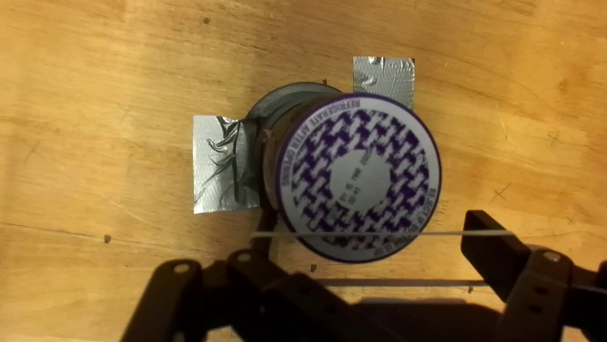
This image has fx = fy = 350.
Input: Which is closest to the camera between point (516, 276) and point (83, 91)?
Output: Point (516, 276) is the nearer one.
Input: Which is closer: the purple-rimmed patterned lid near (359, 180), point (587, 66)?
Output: That's the purple-rimmed patterned lid near (359, 180).
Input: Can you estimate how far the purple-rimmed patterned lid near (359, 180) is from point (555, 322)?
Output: Estimated: 0.072 m.
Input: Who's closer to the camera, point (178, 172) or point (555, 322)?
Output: Closer: point (555, 322)
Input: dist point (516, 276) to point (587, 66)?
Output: Straight line: 0.261 m.
